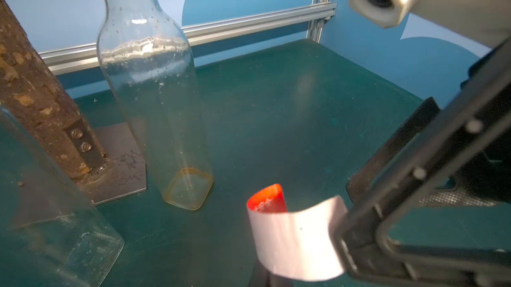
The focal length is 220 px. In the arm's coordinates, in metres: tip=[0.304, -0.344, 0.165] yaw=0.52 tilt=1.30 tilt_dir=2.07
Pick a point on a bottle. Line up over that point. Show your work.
Bottle: pixel (144, 46)
Going straight down, the gripper lands at: (269, 251)
Error right in the picture ≈ -0.087 m
Error up in the picture ≈ 0.105 m
Picture right, in the arm's axes = (cos(yaw), sin(yaw)) = (cos(0.52), sin(0.52)) = (0.868, 0.497)
Picture up, in the arm's axes = (-sin(yaw), cos(yaw)) = (-0.497, 0.868)
Move = error right × picture right + error up × picture up = -0.087 × (0.868, 0.497) + 0.105 × (-0.497, 0.868) = (-0.128, 0.048) m
Goal = tip + move = (0.304, -0.344) + (-0.128, 0.048) = (0.176, -0.296) m
Distance to move = √((-0.128)² + 0.048²) = 0.137 m
Already lined up (within 0.02 m)? 0.137 ≥ 0.02, so no
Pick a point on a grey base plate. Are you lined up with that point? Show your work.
Grey base plate: pixel (122, 181)
Going straight down, the gripper lands at: (269, 251)
Error right in the picture ≈ -0.180 m
Error up in the picture ≈ 0.130 m
Picture right, in the arm's axes = (cos(yaw), sin(yaw)) = (cos(0.52), sin(0.52)) = (0.868, 0.497)
Picture up, in the arm's axes = (-sin(yaw), cos(yaw)) = (-0.497, 0.868)
Move = error right × picture right + error up × picture up = -0.180 × (0.868, 0.497) + 0.130 × (-0.497, 0.868) = (-0.221, 0.023) m
Goal = tip + move = (0.304, -0.344) + (-0.221, 0.023) = (0.083, -0.321) m
Distance to move = √((-0.221)² + 0.023²) = 0.222 m
Lined up (within 0.02 m)? 0.222 ≥ 0.02, so no
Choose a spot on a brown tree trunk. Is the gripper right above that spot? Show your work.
Brown tree trunk: pixel (26, 92)
Going straight down, the gripper lands at: (269, 251)
Error right in the picture ≈ -0.220 m
Error up in the picture ≈ 0.131 m
Picture right, in the arm's axes = (cos(yaw), sin(yaw)) = (cos(0.52), sin(0.52)) = (0.868, 0.497)
Picture up, in the arm's axes = (-sin(yaw), cos(yaw)) = (-0.497, 0.868)
Move = error right × picture right + error up × picture up = -0.220 × (0.868, 0.497) + 0.131 × (-0.497, 0.868) = (-0.256, 0.004) m
Goal = tip + move = (0.304, -0.344) + (-0.256, 0.004) = (0.048, -0.340) m
Distance to move = √((-0.256)² + 0.004²) = 0.256 m
Lined up (within 0.02 m)? 0.256 ≥ 0.02, so no
